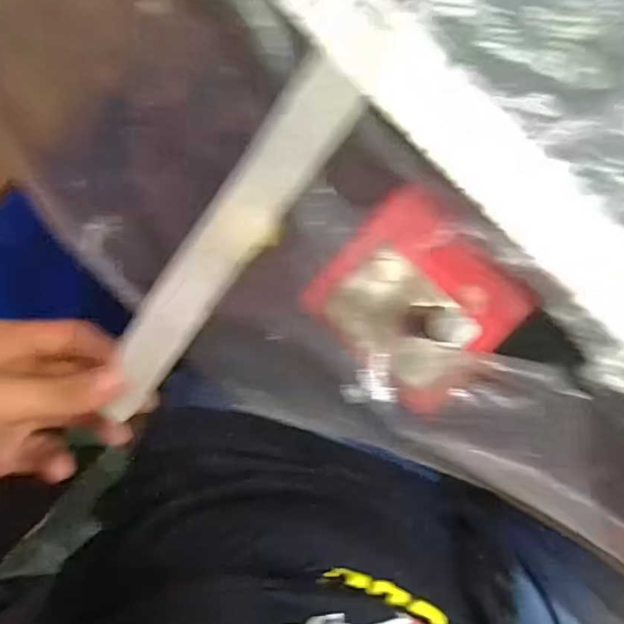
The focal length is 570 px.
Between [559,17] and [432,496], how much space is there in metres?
0.30

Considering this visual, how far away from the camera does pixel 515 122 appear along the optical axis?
22.7 cm

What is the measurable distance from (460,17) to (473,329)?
121mm

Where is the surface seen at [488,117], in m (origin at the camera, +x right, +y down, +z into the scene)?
(0.068, -0.073, 0.230)

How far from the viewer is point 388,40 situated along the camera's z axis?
0.23m

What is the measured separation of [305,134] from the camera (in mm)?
240

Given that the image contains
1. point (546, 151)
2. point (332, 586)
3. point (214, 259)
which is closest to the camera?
point (546, 151)

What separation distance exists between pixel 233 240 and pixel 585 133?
0.15 meters

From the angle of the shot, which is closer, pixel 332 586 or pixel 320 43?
pixel 320 43

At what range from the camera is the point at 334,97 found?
9.16 inches

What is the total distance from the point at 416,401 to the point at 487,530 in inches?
8.70

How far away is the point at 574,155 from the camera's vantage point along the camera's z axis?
22.7cm

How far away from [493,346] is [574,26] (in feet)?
0.41

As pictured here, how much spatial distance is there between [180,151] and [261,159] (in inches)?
2.00

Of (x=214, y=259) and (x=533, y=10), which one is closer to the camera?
(x=533, y=10)

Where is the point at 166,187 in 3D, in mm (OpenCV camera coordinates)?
(-69, -57, 286)

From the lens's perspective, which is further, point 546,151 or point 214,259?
point 214,259

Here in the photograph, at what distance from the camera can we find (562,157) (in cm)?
22.7

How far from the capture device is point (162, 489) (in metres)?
0.37

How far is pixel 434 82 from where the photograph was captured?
0.23 m

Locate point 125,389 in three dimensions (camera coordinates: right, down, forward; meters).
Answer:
(-0.092, 0.040, 0.285)

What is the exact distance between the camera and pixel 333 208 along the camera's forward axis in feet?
0.81

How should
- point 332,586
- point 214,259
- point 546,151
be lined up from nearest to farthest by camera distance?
point 546,151 → point 214,259 → point 332,586
